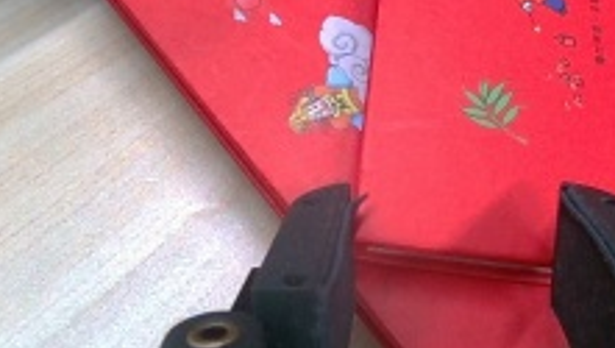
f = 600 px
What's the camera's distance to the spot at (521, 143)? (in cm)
roughly 10.4 cm

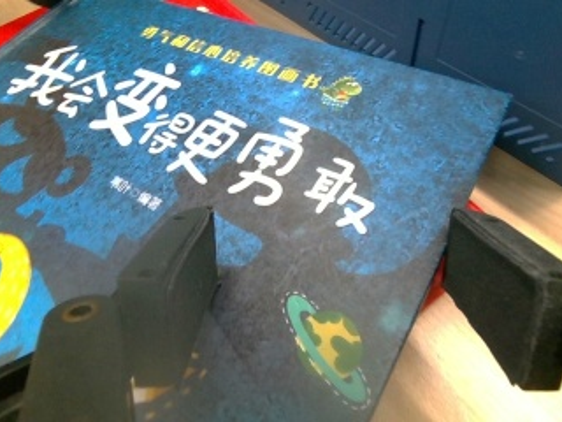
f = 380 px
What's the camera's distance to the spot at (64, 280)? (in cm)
roughly 10.1 cm

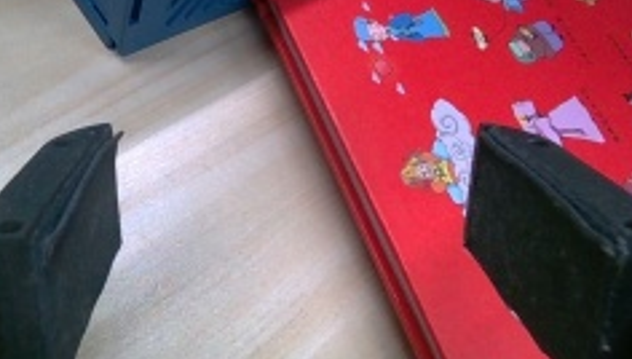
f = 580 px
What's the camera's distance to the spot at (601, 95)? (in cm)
roughly 19.6 cm

